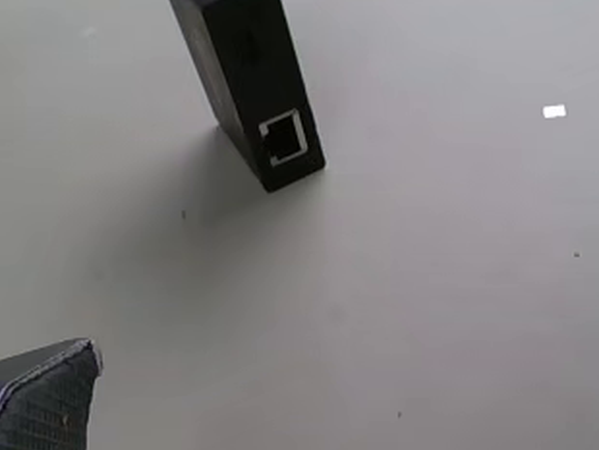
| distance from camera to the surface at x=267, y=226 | 20.5 cm |
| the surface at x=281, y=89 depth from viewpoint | 19.4 cm |
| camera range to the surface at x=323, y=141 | 22.2 cm |
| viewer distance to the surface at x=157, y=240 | 21.1 cm |
